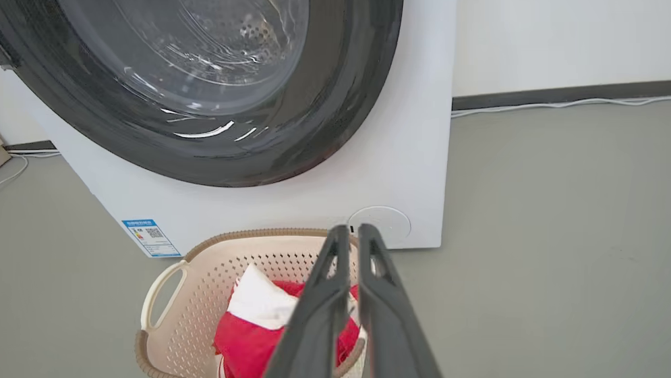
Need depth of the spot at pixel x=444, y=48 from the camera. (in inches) Depth: 14.3 in.
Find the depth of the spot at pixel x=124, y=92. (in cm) Around 44.6 cm.
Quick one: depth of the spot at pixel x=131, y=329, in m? Around 0.607 m.
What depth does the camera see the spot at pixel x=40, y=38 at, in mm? Close to 395 mm.
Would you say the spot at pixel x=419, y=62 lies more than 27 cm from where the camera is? yep
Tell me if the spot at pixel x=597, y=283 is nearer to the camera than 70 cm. yep
